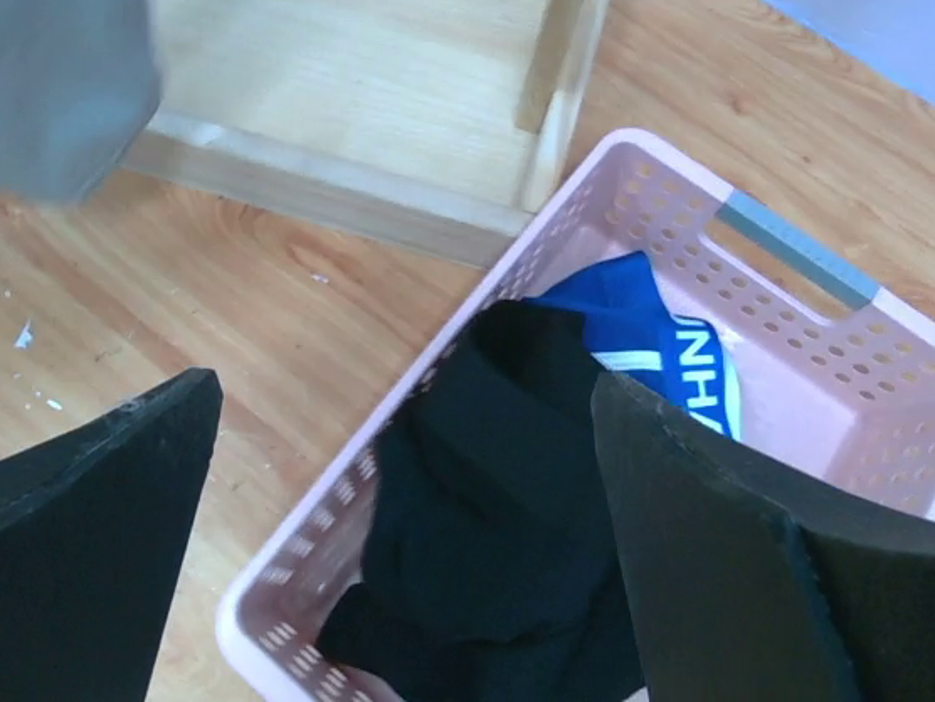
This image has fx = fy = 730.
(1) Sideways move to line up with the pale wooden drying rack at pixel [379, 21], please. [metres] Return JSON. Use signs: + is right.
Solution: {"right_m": -0.031}
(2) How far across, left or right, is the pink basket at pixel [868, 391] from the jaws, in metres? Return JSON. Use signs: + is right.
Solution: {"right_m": 0.230}
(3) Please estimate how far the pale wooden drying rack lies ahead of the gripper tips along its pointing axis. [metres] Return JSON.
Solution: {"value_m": 0.360}
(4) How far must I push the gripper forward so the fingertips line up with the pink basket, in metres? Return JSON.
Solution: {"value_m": 0.121}
